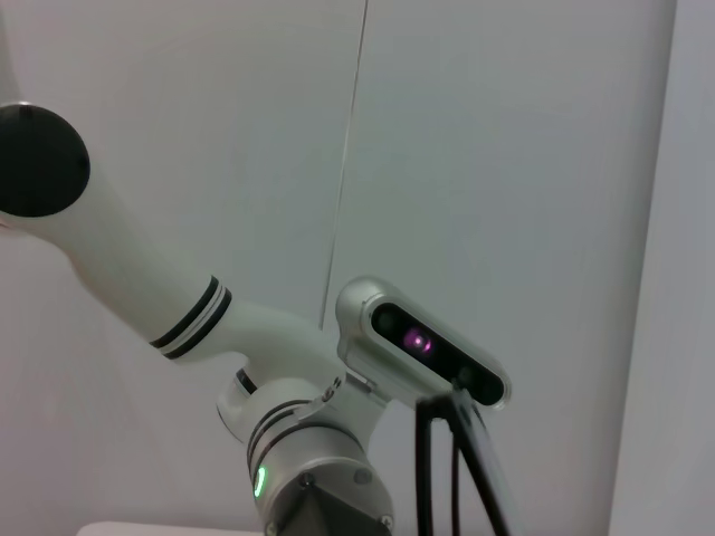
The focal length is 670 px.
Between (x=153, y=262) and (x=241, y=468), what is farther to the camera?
(x=241, y=468)

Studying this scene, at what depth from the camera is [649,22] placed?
2.641 ft

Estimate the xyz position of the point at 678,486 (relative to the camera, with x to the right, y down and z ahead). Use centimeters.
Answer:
(33.8, 23.4, 73.8)

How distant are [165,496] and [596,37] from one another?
719 millimetres

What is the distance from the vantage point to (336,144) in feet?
2.51

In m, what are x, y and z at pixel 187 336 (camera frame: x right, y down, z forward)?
(-0.103, 0.038, 0.391)

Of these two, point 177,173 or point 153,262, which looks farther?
point 177,173

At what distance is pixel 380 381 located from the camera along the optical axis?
1.095 feet

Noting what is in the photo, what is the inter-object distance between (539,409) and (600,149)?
327 millimetres

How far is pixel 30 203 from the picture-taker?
0.33 m

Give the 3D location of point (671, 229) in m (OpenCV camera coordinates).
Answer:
(0.358, -0.048, 0.798)

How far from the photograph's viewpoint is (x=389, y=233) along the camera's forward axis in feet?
2.57

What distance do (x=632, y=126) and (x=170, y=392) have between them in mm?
623

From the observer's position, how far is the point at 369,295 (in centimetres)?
31.6

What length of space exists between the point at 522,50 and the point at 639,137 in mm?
180

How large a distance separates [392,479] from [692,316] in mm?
386

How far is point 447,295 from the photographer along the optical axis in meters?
0.81

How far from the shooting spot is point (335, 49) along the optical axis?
75.4 cm

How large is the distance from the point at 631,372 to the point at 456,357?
604mm

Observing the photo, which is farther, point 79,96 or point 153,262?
point 79,96

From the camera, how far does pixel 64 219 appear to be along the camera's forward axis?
336 mm
